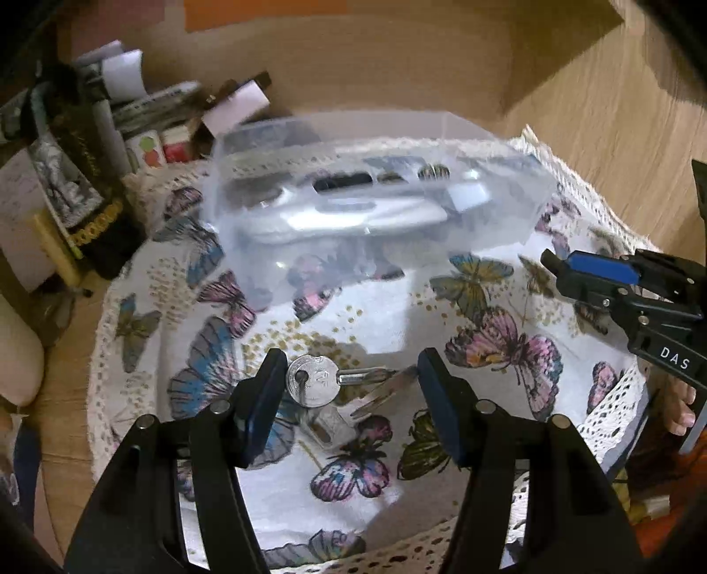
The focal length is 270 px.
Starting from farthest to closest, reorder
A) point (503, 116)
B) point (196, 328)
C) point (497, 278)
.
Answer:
1. point (503, 116)
2. point (497, 278)
3. point (196, 328)

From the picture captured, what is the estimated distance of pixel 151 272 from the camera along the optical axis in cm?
17.7

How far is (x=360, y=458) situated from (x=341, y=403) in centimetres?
3.0

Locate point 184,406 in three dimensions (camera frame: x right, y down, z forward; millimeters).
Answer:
(-94, 67, 118)

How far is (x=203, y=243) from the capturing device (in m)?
0.20

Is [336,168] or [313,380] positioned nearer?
[313,380]

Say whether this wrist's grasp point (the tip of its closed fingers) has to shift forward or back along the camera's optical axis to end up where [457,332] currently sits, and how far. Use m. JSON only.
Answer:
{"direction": "forward", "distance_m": 0.030}

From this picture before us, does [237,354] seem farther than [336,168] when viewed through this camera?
No

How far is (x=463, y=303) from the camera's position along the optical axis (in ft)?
0.57

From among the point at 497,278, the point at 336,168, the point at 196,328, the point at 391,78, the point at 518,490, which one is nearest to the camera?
the point at 518,490

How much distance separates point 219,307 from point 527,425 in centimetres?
17.5

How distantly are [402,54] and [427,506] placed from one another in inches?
18.84

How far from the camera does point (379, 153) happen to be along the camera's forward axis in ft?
1.03

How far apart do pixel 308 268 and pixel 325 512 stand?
0.13 meters

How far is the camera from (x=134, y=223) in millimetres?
198

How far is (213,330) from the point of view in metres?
0.15

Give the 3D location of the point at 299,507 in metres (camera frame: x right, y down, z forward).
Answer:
(-0.025, 0.104, 0.094)

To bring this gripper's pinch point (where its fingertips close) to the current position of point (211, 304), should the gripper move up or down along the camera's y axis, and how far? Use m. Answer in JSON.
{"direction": "up", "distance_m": 0.022}

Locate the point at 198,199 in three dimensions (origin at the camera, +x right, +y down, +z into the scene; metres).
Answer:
(-0.156, -0.085, 0.230)

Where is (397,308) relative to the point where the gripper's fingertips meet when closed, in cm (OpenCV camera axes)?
(2.8, -2.0, 4.0)

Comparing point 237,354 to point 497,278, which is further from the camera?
point 497,278

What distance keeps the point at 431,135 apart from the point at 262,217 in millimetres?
277

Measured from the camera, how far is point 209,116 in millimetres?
218

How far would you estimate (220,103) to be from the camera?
213 millimetres

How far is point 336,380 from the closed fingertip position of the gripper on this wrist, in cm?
1.6

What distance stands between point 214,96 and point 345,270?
0.23 meters

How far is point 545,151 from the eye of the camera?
325 mm
